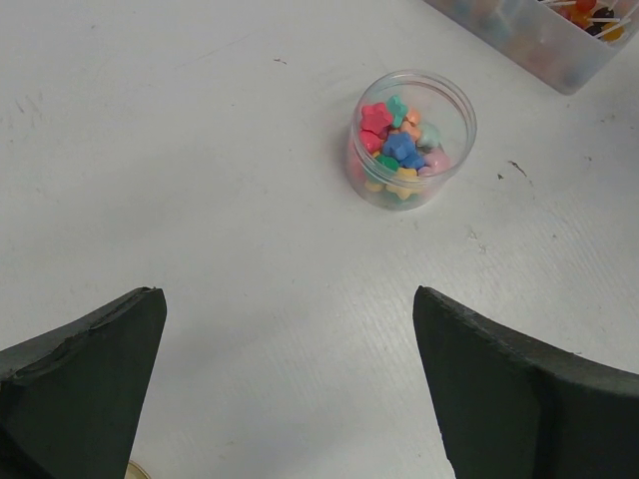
Question: Between the point at (189,306) and the point at (516,395), what's closest to the camera?
Answer: the point at (516,395)

Question: Is the point at (178,407) less than 5 in away from where the picture was taken? Return a boolean.
Answer: false

Question: Length of the straight line joining the point at (319,266) and the point at (189,306)?
Answer: around 4.1 in

Question: If I'm looking through this camera, how far away is the point at (119,357)?
Answer: around 4.3 in

Question: Find out if the point at (319,266) is farther than 5 in from the camera
Return a boolean.
Answer: true

